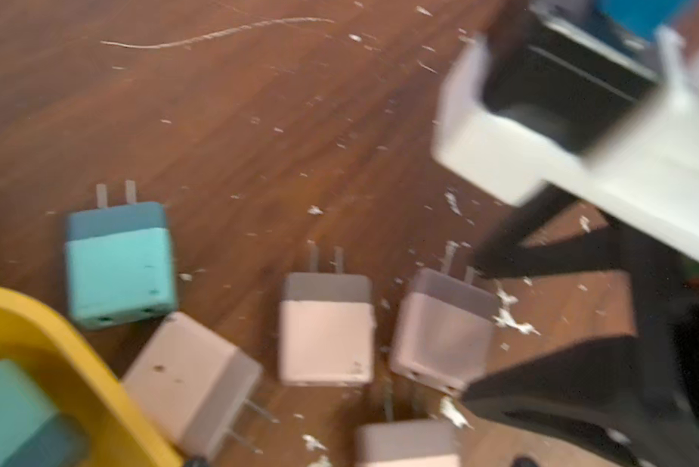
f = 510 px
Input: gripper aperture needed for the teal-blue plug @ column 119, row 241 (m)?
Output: I'd estimate 0.043 metres.
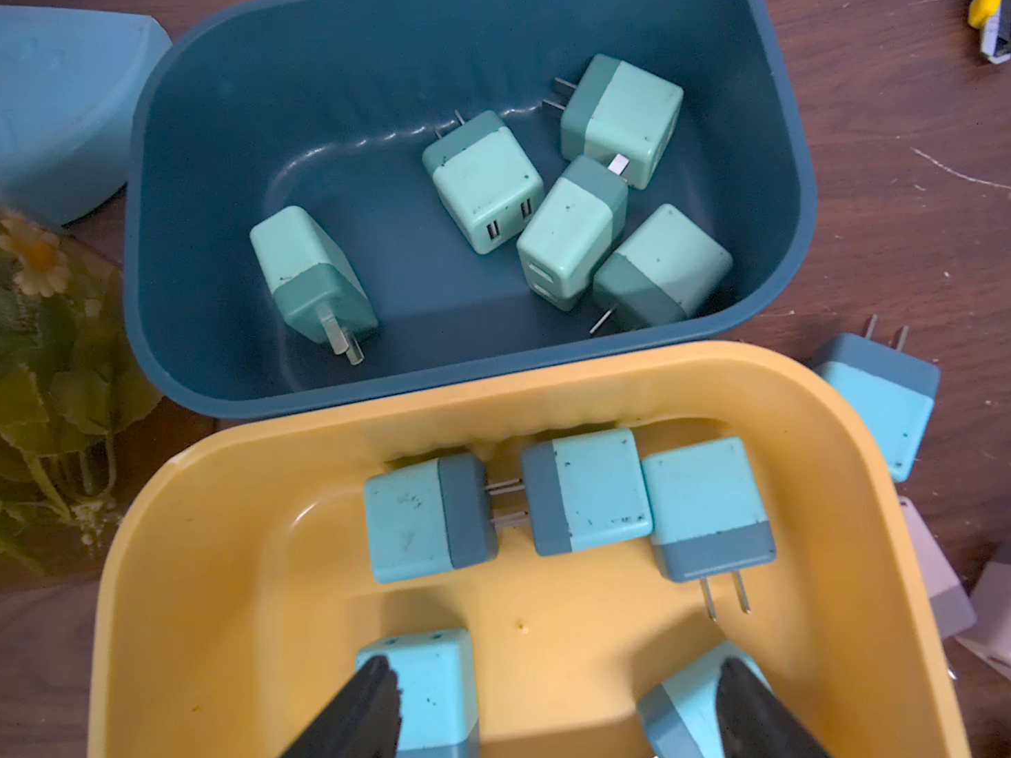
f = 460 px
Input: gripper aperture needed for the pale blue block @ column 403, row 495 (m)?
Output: I'd estimate 0.031 metres.
